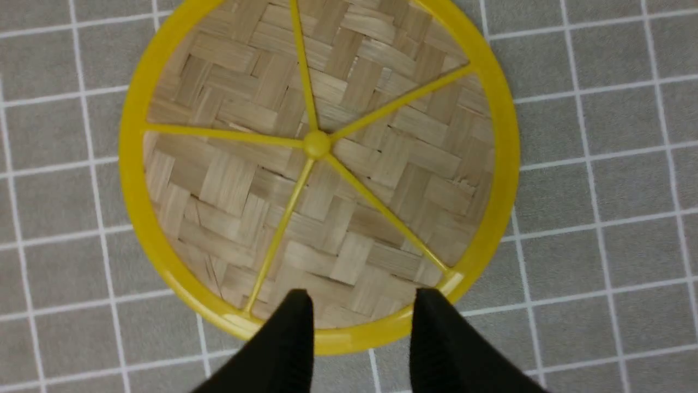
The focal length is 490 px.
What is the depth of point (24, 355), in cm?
27.6
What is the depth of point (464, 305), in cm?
27.8
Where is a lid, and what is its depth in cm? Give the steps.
Position in the image: (381, 164)
Endpoints: (122, 177), (518, 177)
Span in the image = 518 - 122 = 396 px
Actual span ≈ 21.0 cm
Distance from the camera = focal length · actual span / span in the image = 490 · 21.0 / 396 = 26.0 cm
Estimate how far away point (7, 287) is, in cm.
27.7
